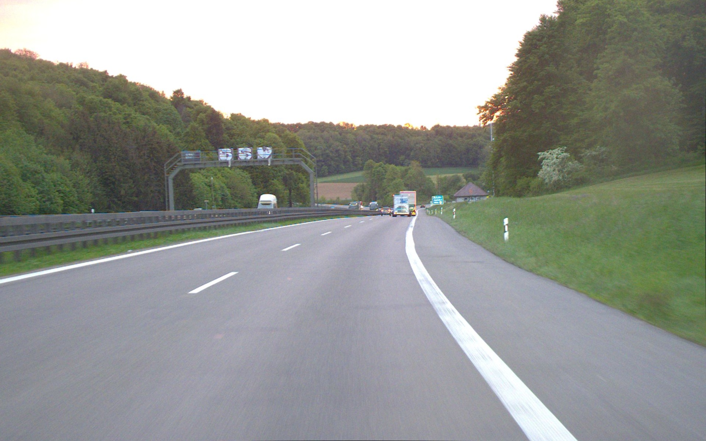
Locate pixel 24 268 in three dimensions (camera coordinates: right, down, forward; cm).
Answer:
(-687, 109, 2658)

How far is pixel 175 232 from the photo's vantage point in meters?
47.5

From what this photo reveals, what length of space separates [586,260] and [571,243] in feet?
19.1

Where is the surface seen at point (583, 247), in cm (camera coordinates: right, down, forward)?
(516, 68, 2800)

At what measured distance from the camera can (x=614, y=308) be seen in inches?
736

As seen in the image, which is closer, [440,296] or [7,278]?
[440,296]

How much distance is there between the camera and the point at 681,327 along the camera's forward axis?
15192mm

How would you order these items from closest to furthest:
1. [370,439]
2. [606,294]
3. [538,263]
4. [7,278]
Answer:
1. [370,439]
2. [606,294]
3. [7,278]
4. [538,263]

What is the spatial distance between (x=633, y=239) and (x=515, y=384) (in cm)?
1920

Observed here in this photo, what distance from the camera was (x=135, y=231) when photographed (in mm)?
39052

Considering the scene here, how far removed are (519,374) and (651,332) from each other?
4315 millimetres

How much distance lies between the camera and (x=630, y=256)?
2472cm

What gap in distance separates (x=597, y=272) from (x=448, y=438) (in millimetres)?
15735

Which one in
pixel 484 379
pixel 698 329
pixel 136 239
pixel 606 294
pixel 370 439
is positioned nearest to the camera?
pixel 370 439

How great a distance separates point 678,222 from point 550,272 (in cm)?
327

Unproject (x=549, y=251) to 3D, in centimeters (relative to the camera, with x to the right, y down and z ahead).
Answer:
(498, 89, 3159)

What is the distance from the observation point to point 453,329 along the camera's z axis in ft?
50.4

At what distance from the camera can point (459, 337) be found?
567 inches

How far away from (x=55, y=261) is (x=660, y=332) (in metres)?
17.4

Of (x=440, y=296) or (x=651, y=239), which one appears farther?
(x=651, y=239)

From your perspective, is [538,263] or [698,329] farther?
[538,263]

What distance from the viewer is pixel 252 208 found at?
219 ft

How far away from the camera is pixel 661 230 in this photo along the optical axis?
27.3 m
